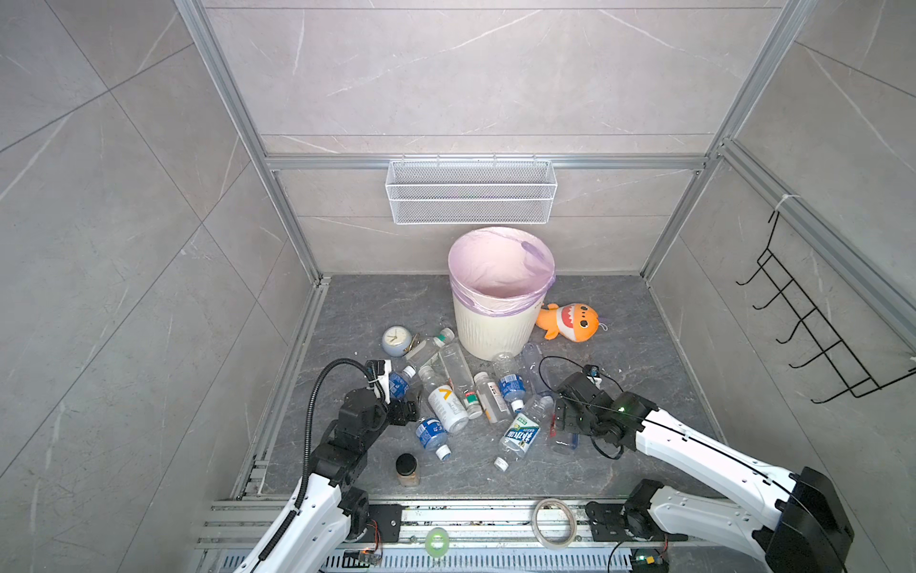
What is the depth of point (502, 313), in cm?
80.4
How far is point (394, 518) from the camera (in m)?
0.755
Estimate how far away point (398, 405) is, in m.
0.715
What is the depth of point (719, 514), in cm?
53.5
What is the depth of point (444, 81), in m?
0.789
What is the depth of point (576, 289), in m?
1.187
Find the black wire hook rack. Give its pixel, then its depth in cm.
(909, 374), 52.3 cm
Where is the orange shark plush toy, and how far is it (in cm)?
(576, 323), 99.1 cm
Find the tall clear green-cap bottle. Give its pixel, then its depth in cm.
(452, 357), 101.4 cm
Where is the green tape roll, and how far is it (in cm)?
(437, 540), 74.1 cm
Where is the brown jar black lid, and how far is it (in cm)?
(407, 474), 73.2 cm
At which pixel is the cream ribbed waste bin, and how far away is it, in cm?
(481, 334), 90.0 cm
